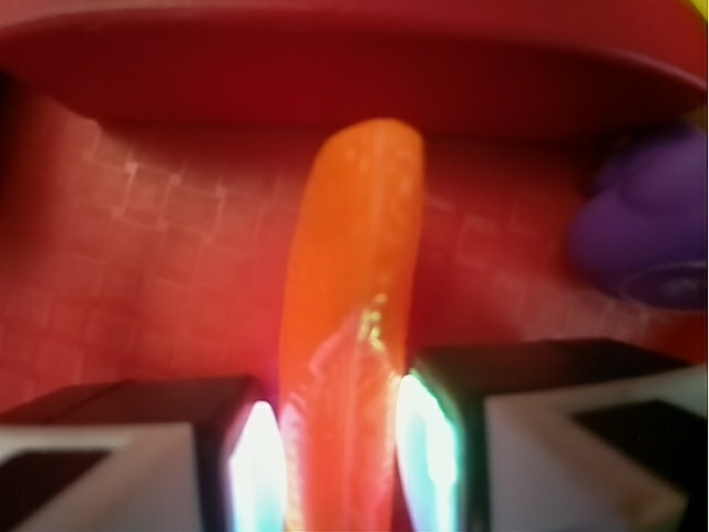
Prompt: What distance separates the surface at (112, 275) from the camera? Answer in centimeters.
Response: Somewhere near 6.4cm.

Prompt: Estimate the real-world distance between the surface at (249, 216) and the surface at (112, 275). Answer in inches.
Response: Approximately 1.1in.

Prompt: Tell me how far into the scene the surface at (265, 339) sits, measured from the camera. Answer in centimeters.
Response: I'd say 6.6cm.

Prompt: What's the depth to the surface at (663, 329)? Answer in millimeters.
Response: About 68mm.

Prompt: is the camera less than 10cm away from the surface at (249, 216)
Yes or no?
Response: yes

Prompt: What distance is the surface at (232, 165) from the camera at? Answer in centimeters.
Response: The surface at (232, 165) sits about 6.5cm away.

